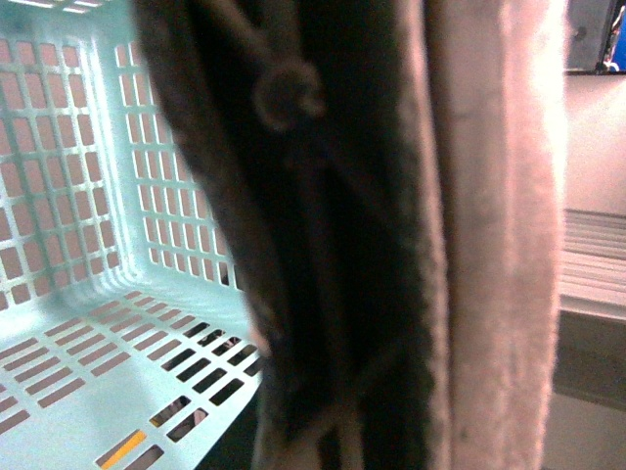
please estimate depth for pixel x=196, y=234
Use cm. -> 30.2 cm
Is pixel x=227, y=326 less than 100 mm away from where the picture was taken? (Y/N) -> N
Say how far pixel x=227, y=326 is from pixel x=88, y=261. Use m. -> 0.125 m
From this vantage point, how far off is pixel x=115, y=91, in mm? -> 280 mm
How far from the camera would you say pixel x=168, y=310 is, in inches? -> 11.5 in
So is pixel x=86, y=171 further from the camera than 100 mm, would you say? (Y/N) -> Y
